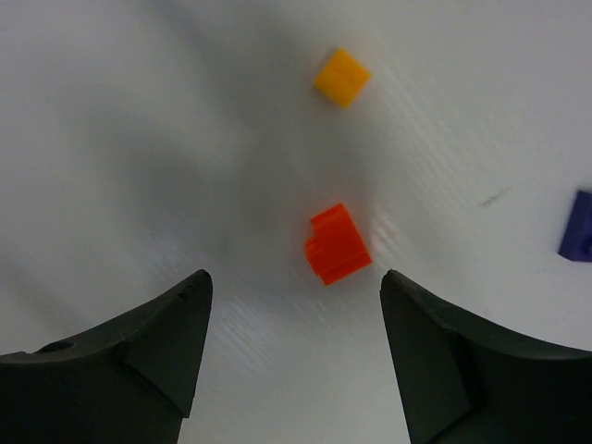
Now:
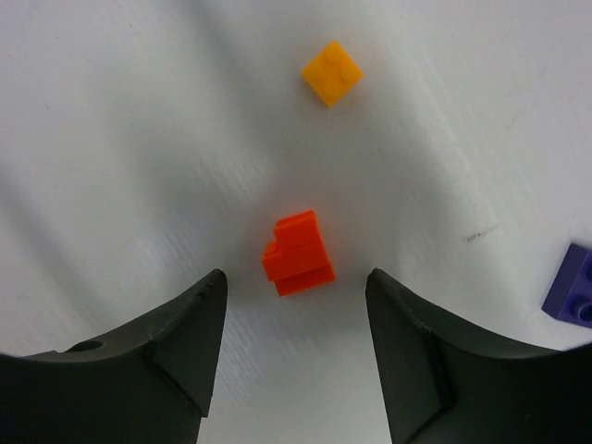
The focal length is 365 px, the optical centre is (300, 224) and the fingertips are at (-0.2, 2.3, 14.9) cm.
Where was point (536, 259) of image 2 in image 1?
[548, 211]
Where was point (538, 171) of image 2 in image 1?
[542, 132]
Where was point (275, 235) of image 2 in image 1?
[314, 233]
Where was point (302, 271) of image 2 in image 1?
[343, 262]
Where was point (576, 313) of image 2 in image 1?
[590, 252]
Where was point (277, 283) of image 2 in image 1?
[322, 275]
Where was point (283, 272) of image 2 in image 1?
[328, 265]
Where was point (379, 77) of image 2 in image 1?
[385, 74]
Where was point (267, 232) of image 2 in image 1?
[303, 230]
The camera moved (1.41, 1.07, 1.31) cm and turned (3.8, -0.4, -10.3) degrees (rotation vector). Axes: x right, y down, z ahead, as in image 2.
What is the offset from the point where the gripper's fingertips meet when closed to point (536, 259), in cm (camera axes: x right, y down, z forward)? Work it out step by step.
Same point in image 1: (548, 211)
Lens distortion: small
With the camera's turn undone = (548, 211) rotated by (-3.8, 0.4, 10.3) degrees = (549, 280)
Parallax in y = 280 - 259 = 21 px
Pixels from centre = 280 - 224 = 56 px
Depth = (focal length × move down - pixels from centre × move ahead) / parallax = (365 × 1.07 - 56 × 1.31) / 21 = (390.55 - 73.36) / 21 = 317.19 / 21 = 15.1 cm
Right of the camera = (x - centre x) × depth / focal length = (536 - 300) × 15.1 / 365 = 9.8 cm
Down from the camera = (y - centre y) × depth / focal length = (259 - 224) × 15.1 / 365 = 1.4 cm
Offset = (right, down, depth) - fingertips = (9.8, 1.4, 15.1) - (-0.2, 2.3, 14.9) = (10.0, -0.9, 0.2) cm
Would the fingertips close on that exact spot? no
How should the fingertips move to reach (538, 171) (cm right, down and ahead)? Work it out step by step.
Same point in image 1: (542, 132)
Lens distortion: small
With the camera's turn undone = (542, 132) rotated by (-3.8, 0.4, 10.3) degrees = (553, 201)
Parallax in y = 201 - 171 = 30 px
Pixels from centre = 201 - 224 = -23 px
Depth = (focal length × move down - pixels from centre × move ahead) / parallax = (365 × 1.07 - (-23) × 1.31) / 30 = (390.55 - (-30.13)) / 30 = 420.68 / 30 = 14.0 cm
Right of the camera ≈ 9.3 cm
Down from the camera ≈ -2.1 cm
Offset = (right, down, depth) - fingertips = (9.3, -2.1, 14.0) - (-0.2, 2.3, 14.9) = (9.5, -4.4, -0.9) cm
Would the fingertips close on that exact spot? no
